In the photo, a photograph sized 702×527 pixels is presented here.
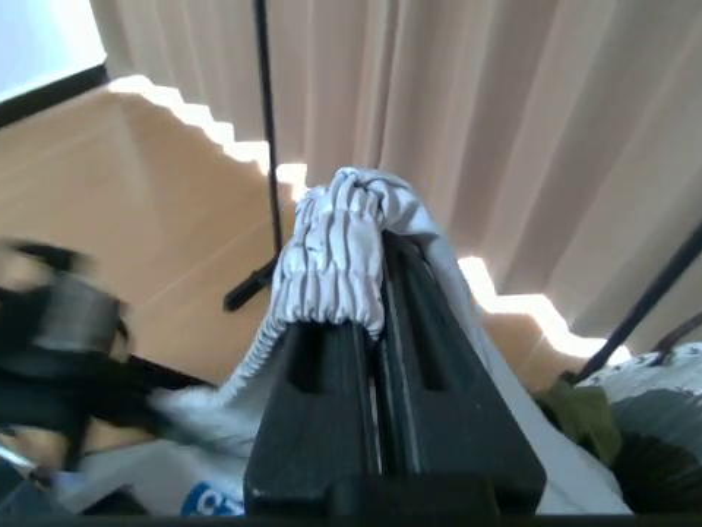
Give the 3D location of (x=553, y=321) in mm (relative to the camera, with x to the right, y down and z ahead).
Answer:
(457, 131, 1108)

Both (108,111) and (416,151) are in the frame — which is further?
(108,111)

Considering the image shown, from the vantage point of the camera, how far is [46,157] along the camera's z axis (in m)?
1.47

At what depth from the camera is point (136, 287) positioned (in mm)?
1154

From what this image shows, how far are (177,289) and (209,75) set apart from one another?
59.2cm

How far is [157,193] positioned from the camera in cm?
136.2

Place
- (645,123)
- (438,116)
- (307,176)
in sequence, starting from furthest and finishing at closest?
1. (307,176)
2. (438,116)
3. (645,123)

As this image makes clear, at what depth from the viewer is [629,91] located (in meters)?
0.77

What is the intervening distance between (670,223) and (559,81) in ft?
1.05

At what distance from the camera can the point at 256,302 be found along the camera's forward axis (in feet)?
3.74

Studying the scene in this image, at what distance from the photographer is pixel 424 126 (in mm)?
1015

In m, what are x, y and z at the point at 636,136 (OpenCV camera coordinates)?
(0.466, -0.206, 0.804)

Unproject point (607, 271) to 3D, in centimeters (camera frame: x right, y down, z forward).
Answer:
(52.0, 1.6, 99.9)

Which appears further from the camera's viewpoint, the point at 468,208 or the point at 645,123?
the point at 468,208

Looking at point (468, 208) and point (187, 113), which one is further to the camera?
point (187, 113)

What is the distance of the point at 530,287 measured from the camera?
1.13 metres

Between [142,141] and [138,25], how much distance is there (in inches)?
13.32

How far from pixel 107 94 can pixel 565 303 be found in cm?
163.2

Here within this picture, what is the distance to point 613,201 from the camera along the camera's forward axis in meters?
0.90

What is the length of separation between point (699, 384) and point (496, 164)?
1.650ft

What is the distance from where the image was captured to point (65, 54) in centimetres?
180.7

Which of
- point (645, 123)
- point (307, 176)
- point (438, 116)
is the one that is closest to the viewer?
point (645, 123)

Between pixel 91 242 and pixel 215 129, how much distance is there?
1.633 ft
